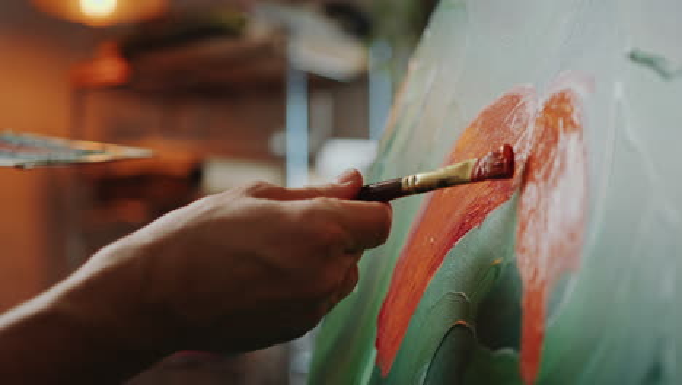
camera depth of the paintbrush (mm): 402
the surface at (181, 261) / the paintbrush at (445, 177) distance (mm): 118
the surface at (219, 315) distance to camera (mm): 379
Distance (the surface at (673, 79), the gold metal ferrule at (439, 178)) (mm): 111
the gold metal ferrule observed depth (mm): 403
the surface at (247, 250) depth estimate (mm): 376
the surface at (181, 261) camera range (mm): 376
